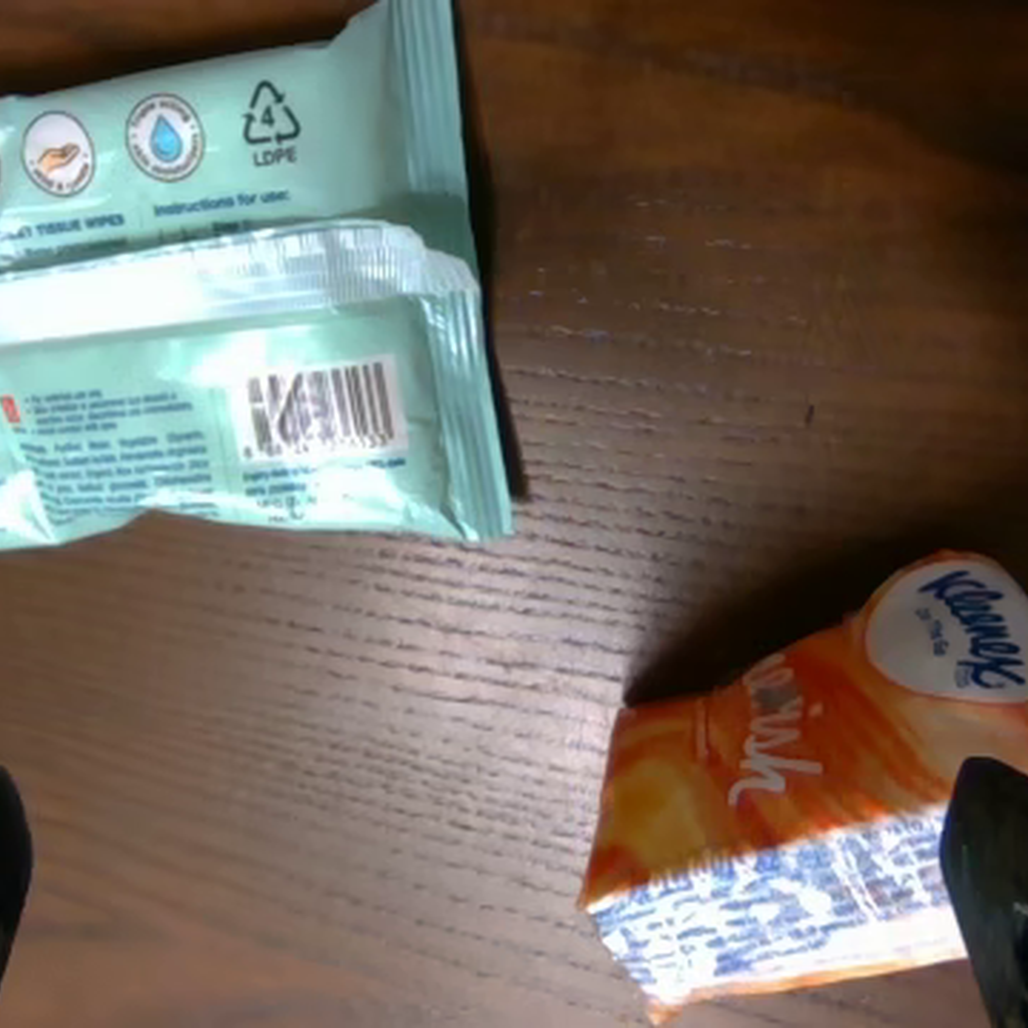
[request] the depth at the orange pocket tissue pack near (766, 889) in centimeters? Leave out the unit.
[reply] 11.9
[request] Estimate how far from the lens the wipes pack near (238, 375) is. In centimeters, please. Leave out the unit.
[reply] 15.2
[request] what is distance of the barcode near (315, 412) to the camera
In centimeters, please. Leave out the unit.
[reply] 15.3
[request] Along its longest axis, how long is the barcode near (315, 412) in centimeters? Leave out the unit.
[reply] 2.8
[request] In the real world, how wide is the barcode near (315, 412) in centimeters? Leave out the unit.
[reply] 1.5
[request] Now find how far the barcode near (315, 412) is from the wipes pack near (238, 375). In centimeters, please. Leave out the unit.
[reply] 1.4
